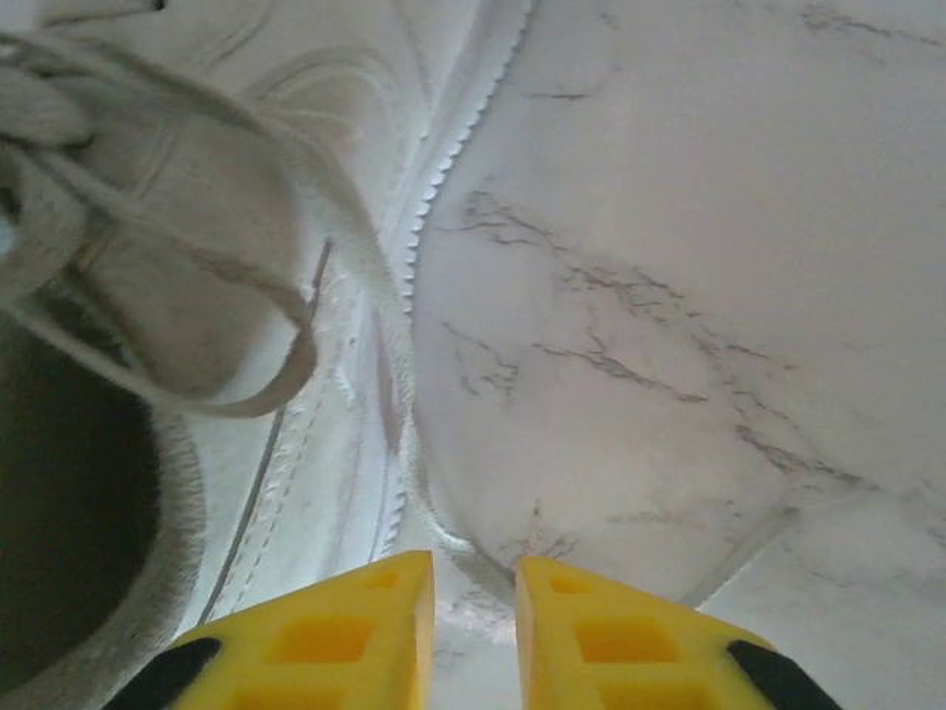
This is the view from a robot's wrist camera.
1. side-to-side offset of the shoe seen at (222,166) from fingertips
4.1 centimeters left.
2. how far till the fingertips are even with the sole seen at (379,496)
Approximately 6.2 centimeters.
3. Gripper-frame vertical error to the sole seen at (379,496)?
3.1 centimeters down.
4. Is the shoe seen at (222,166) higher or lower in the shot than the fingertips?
Higher.
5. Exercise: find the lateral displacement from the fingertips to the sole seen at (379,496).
2.7 centimeters left.
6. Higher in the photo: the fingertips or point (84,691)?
The fingertips.
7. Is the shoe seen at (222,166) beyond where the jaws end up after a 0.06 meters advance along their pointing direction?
No.
